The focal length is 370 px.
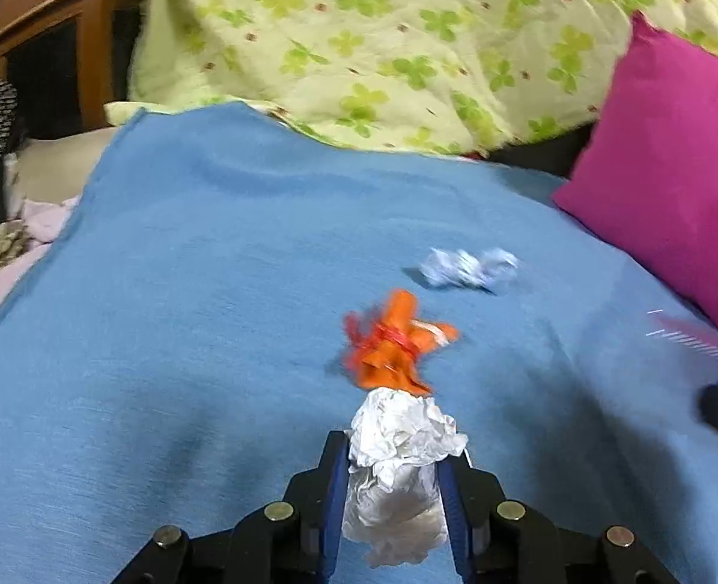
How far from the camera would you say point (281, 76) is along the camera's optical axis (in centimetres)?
64.5

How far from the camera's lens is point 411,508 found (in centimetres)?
9.8

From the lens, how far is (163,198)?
0.411 metres

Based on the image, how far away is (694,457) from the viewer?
169 millimetres

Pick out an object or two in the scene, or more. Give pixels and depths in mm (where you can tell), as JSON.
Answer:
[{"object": "orange wrapper", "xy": [393, 350], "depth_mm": 207}, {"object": "blue sheet", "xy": [197, 308], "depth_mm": 263}, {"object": "pale blue crumpled paper", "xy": [471, 269], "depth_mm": 279}, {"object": "magenta cushion", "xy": [708, 175]}, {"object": "clover-print quilt", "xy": [390, 31], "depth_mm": 711}, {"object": "crumpled white paper wad", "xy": [399, 464], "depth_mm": 97}]

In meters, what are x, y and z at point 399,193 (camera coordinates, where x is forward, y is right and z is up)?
(0.443, 0.048, 0.122)

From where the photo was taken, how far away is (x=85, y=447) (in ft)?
0.533

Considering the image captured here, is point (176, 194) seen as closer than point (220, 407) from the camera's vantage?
No

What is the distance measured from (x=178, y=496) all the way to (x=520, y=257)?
0.352 metres

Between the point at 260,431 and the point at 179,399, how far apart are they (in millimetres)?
58

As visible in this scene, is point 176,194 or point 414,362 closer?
point 414,362

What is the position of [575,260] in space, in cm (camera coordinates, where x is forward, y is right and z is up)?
(36.0, 23.8, 4.3)

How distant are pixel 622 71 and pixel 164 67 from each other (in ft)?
3.056

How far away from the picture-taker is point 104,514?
0.135 m

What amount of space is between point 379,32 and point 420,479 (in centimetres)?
90.7

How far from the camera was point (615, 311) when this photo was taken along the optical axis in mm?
295

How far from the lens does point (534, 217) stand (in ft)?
1.458
